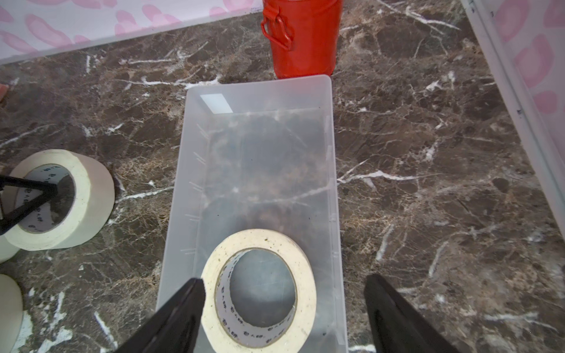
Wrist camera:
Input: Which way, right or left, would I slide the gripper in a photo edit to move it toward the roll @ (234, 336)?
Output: left
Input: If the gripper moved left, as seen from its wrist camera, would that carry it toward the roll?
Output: yes
